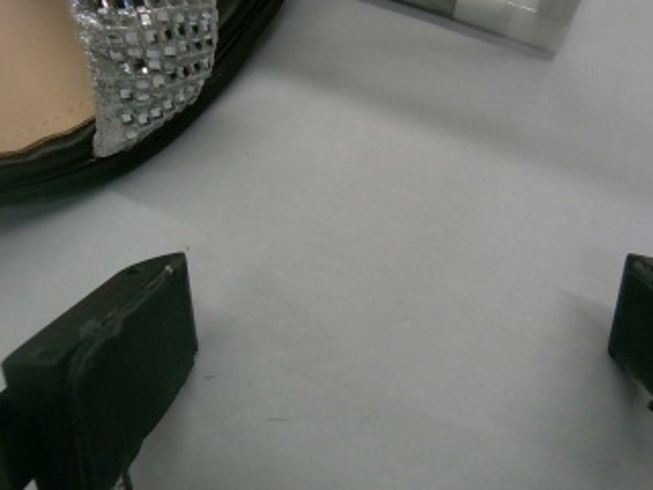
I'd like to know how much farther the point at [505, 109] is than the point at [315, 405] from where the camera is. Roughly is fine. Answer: 3 cm.
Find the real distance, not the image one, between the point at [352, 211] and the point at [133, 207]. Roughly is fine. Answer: 6 cm.
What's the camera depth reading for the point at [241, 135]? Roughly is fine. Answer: 13 cm.
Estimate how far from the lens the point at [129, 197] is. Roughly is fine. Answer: 12 cm.
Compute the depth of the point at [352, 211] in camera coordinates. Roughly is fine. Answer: 12 cm.
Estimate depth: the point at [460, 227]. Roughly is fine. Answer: 11 cm.
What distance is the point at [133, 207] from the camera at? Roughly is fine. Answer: 12 cm.
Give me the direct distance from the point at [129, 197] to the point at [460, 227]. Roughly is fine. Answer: 9 cm.
